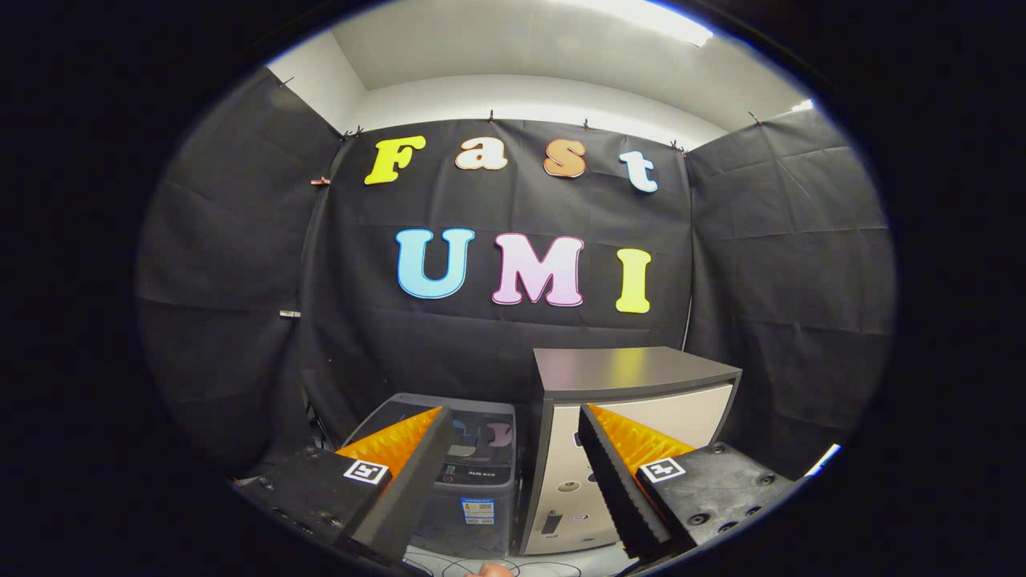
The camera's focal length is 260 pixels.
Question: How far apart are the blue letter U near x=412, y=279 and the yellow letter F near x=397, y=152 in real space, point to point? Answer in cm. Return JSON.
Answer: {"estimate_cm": 74.8}

